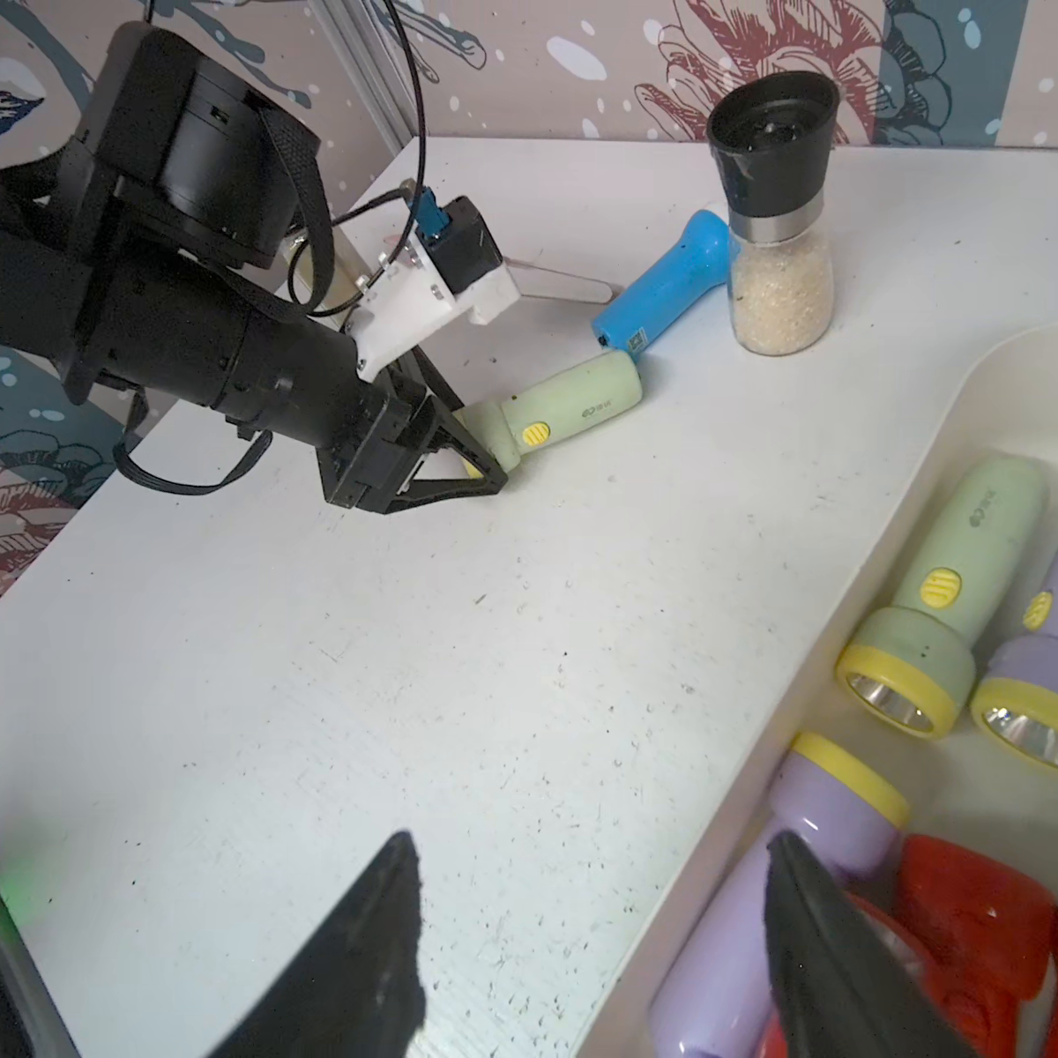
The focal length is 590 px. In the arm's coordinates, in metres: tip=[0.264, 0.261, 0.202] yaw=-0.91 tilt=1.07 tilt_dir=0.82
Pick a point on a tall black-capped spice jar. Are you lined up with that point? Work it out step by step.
Tall black-capped spice jar: at (778, 227)
Going straight down, the gripper lands at: (713, 912)
Error right in the picture ≈ 0.071 m
Error up in the picture ≈ 0.285 m
Picture right, in the arm's axes = (cos(yaw), sin(yaw)) = (cos(-0.91), sin(-0.91)) = (0.614, -0.790)
Picture up, in the arm's axes = (-sin(yaw), cos(yaw)) = (0.790, 0.614)
Move = error right × picture right + error up × picture up = 0.071 × (0.614, -0.790) + 0.285 × (0.790, 0.614) = (0.269, 0.119) m
New position = tip + move = (0.264, 0.261) + (0.269, 0.119) = (0.533, 0.380) m
Length of the move = √(0.269² + 0.119²) = 0.294 m
Lined up (within 0.02 m)? 0.294 ≥ 0.02, so no
